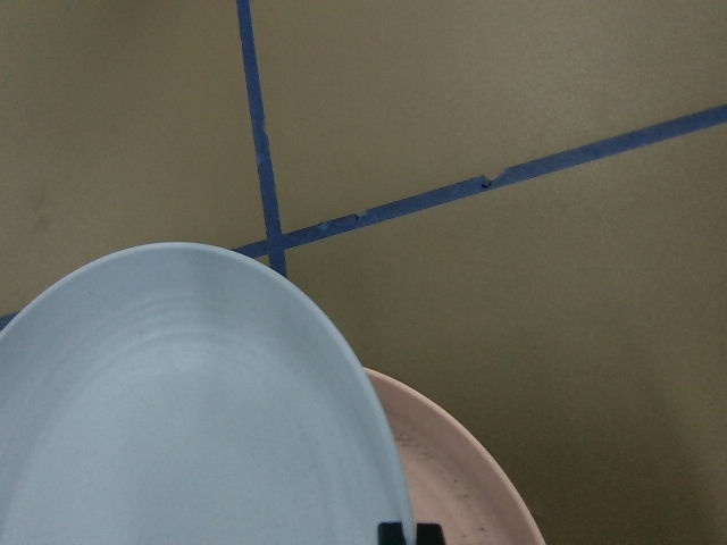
Along the optical axis, the surface at column 127, row 75 is offset behind the surface at column 713, row 137 by 13 centimetres.
Measured from the camera, the closer of the surface at column 327, row 91 and the surface at column 583, row 286 is the surface at column 583, row 286.
The surface at column 231, row 385 sits 20 centimetres from the camera.
The distance between the lens and the surface at column 427, row 276 is 28 centimetres.
The camera is separated from the surface at column 331, row 249 by 30 centimetres.
A string stretched from the surface at column 331, row 249 to the surface at column 127, row 75 would measure 23 centimetres.
